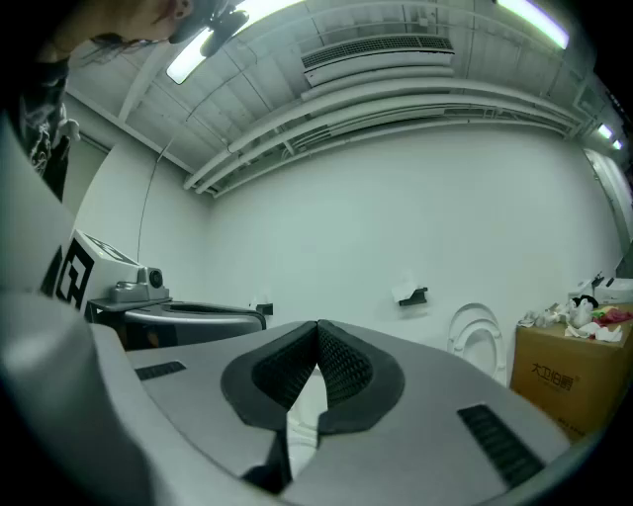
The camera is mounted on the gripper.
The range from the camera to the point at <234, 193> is 1.85 m.
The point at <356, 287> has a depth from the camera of 1.03 m.
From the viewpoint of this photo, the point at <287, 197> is 1.47 m away.
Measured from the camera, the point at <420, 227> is 0.97 m away.
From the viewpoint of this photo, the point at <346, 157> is 1.34 m away.
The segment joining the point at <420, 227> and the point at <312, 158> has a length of 1.29 m.
